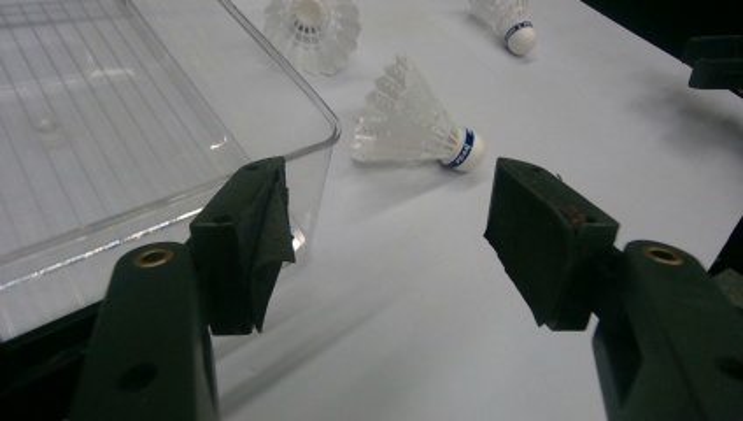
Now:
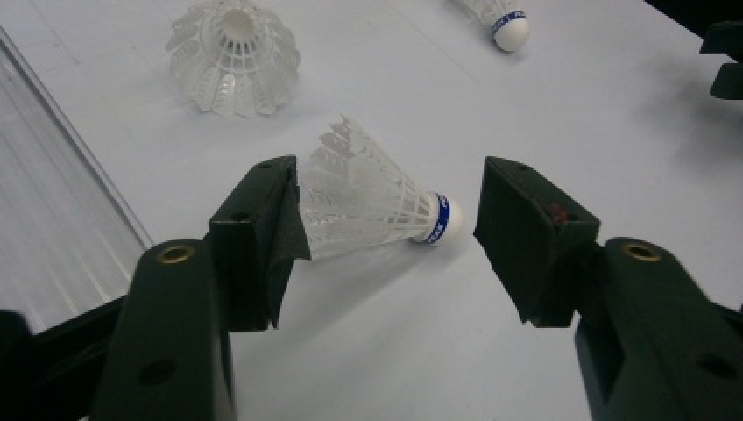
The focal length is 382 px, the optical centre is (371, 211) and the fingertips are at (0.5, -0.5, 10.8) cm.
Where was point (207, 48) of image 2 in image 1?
[286, 24]
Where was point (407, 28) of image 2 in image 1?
[436, 33]
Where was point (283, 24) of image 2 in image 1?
[351, 4]
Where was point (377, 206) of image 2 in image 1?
[416, 130]
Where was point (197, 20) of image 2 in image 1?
[279, 8]
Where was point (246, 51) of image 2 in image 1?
[312, 32]
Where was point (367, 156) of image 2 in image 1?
[415, 91]
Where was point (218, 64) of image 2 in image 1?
[292, 37]
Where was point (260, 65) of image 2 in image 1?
[324, 41]
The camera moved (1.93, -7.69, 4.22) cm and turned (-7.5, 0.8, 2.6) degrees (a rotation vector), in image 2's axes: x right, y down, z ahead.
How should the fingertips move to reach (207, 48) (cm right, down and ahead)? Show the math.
Same point in image 1: (286, 24)
Lens distortion: small
Corrected for the turn = (286, 24) rotated by (7.5, -0.8, -2.6) degrees = (263, -39)
Disparity in y = -39 - 48 = -87 px
Pixels from centre = -39 - 211 = -250 px
Depth = (focal length * move down - pixels from centre * move ahead) / disparity = (382 * (-7.69) - (-250) * 4.22) / (-87) = (-2937.58 - (-1055)) / (-87) = -1882.58 / (-87) = 21.6 cm
Right of the camera ≈ -9.4 cm
Down from the camera ≈ -9.3 cm
From the fingertips = (right, down, depth) - fingertips = (-9.4, -9.3, 21.6) - (0.5, -0.5, 10.8) = (-9.9, -8.8, 10.8) cm
Between the fingers? no
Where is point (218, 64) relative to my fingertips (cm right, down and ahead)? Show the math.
Same point in image 1: (292, 37)
Lens distortion: small
Corrected for the turn = (292, 37) rotated by (7.5, -0.8, -2.6) degrees = (271, -24)
Disparity in y = -24 - 64 = -88 px
Pixels from centre = -24 - 211 = -235 px
Depth = (focal length * move down - pixels from centre * move ahead) / disparity = (382 * (-7.69) - (-235) * 4.22) / (-88) = (-2937.58 - (-991.7)) / (-88) = -1945.88 / (-88) = 22.1 cm
Right of the camera = (x - centre x) * depth / focal length = (218 - 371) * 22.1 / 382 = -8.9 cm
Down from the camera = (y - centre y) * depth / focal length = (64 - 211) * 22.1 / 382 = -8.5 cm
From the fingertips = (right, down, depth) - fingertips = (-8.9, -8.5, 22.1) - (0.5, -0.5, 10.8) = (-9.4, -8.0, 11.3) cm
Between the fingers? no
